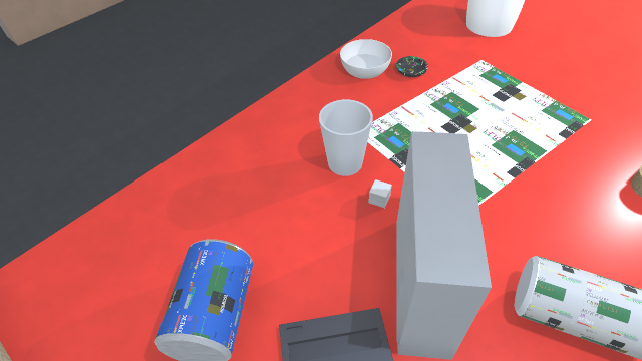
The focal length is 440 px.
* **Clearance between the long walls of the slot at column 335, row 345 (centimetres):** 2.1
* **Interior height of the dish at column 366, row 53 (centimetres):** 2.5
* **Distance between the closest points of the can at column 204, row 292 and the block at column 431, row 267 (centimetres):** 16.2
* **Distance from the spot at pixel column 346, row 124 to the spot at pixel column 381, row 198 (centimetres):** 11.9
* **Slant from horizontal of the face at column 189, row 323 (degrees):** 3
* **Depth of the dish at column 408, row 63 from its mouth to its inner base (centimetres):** 1.0
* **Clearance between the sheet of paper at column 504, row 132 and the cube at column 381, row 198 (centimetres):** 4.4
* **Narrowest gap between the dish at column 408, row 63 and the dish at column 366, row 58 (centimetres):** 1.1
